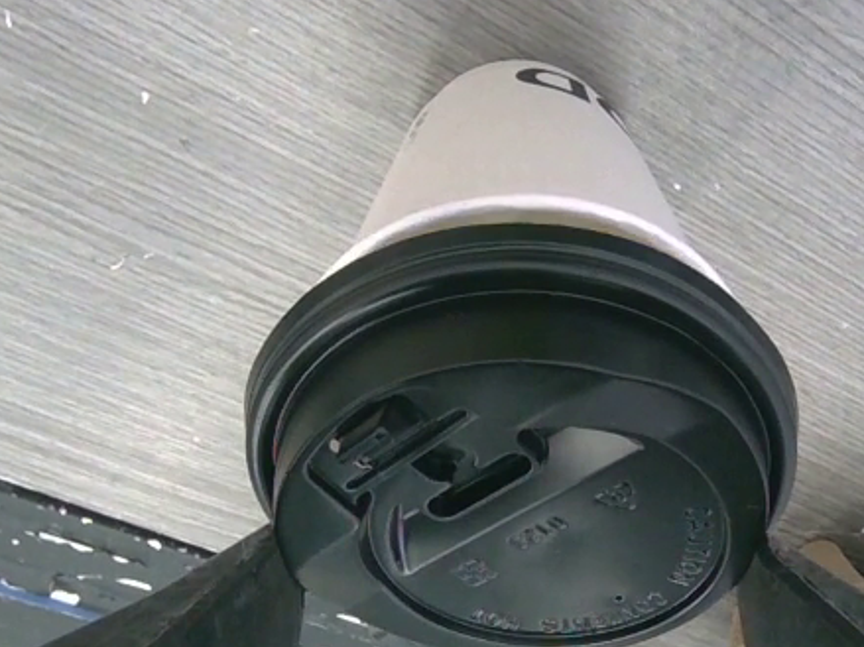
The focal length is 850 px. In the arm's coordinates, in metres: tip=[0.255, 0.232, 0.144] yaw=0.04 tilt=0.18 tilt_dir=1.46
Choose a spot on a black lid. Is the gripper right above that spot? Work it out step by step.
Black lid: pixel (522, 417)
Where the gripper would land: (521, 536)
Offset right in the image ≈ 0.001 m
Offset up in the image ≈ 0.038 m
Image right, in the arm's axes = (cos(yaw), sin(yaw)) = (cos(0.04), sin(0.04)) = (0.999, 0.040)
Image up, in the arm's axes = (-sin(yaw), cos(yaw)) = (-0.040, 0.999)
Move = offset right · image right + offset up · image up = 0.001 · (0.999, 0.040) + 0.038 · (-0.040, 0.999) = (-0.001, 0.038) m
New position = tip + move = (0.255, 0.232) + (-0.001, 0.038) = (0.254, 0.270) m
Distance to move = √((-0.001)² + 0.038²) = 0.038 m
Lined up (within 0.02 m)? 0.038 ≥ 0.02, so no
